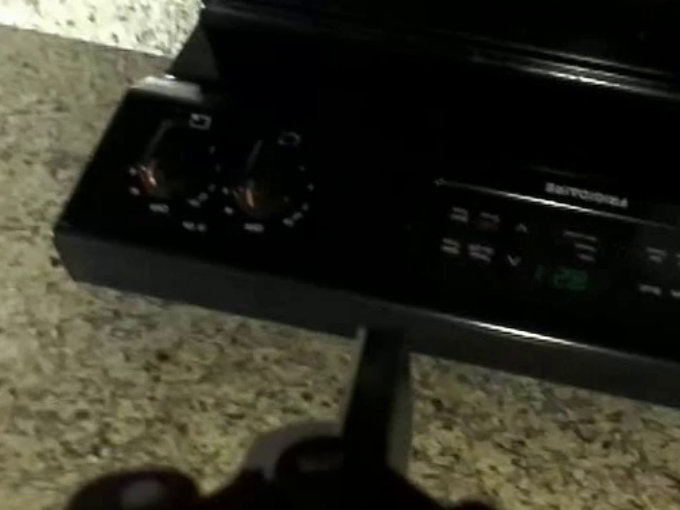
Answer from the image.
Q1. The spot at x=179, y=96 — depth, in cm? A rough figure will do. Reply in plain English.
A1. Around 82 cm.

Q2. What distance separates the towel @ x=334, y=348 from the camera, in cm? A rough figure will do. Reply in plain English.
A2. I don't see any towel in this image.

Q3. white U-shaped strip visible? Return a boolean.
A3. false

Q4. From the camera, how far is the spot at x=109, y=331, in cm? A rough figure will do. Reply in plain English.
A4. 80 cm, roughly.

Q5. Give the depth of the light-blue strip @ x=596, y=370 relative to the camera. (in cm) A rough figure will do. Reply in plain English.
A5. I can't find the light-blue strip in this picture.

